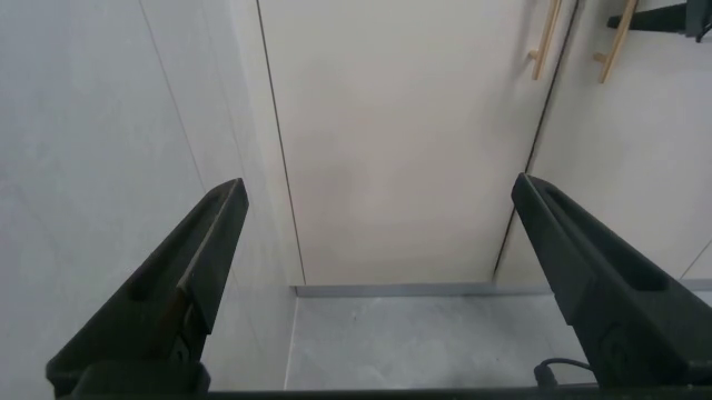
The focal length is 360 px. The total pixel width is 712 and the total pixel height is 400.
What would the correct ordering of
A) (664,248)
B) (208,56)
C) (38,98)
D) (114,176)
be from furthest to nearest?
(664,248) > (208,56) > (114,176) > (38,98)

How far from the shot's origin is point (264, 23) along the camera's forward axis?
459 mm

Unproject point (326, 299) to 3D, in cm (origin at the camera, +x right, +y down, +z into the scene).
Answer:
(-6.7, 22.1, 84.0)

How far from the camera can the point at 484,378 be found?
2.352 feet

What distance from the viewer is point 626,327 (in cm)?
7.2

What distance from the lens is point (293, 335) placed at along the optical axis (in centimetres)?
78.6

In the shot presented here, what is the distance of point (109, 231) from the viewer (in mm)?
212

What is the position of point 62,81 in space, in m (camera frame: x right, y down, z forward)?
(-0.147, -0.062, 0.179)

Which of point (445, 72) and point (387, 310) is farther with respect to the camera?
point (387, 310)

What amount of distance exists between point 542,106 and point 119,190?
0.554 meters

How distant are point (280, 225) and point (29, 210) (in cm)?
52.0

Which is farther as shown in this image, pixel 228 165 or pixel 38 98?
pixel 228 165

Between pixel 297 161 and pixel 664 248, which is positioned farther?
pixel 664 248

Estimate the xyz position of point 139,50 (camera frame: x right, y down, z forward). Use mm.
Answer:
(-148, -106, 245)

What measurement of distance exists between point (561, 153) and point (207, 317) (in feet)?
2.124

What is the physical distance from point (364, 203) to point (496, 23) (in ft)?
1.122

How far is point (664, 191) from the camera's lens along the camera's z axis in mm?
659

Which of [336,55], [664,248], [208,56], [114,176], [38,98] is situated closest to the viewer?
[38,98]

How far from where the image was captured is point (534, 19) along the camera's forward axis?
469 millimetres

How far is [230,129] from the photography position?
1.418 ft

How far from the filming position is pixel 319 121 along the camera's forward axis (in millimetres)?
549

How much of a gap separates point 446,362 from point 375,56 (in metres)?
0.606

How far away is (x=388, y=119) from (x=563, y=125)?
278mm
